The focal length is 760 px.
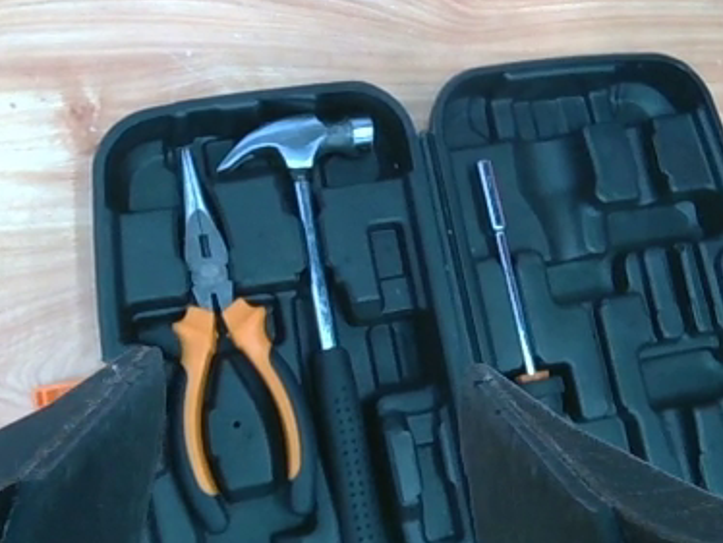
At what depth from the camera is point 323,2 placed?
0.380 m

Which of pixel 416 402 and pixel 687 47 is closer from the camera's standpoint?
pixel 416 402

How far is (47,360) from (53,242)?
5.3 centimetres

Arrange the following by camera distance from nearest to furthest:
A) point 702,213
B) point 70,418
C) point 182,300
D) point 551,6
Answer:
point 70,418
point 182,300
point 702,213
point 551,6

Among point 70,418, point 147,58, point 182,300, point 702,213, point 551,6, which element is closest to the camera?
point 70,418

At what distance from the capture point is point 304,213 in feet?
1.089

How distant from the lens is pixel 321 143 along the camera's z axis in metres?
0.337

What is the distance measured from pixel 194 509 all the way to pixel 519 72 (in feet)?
0.798

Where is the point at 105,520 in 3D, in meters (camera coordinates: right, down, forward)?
(-0.037, 0.036, 0.107)

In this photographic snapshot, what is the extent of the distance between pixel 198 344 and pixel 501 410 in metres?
0.210

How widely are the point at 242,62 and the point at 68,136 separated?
0.090 metres

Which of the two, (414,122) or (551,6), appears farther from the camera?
(551,6)

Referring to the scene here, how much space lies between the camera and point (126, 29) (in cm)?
35.6

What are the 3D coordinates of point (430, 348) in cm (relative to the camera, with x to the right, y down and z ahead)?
(3.0, 3.4, 33.4)

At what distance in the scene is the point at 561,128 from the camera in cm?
37.5

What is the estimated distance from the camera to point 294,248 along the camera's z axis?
0.327 m

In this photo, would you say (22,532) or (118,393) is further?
(118,393)

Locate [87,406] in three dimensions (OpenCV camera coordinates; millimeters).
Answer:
(-40, 20, 109)

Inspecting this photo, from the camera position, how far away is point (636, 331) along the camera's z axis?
352mm

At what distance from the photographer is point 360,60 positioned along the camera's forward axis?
378 millimetres

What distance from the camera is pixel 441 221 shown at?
0.340m

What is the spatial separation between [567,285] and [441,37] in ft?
0.461

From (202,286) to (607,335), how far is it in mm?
184
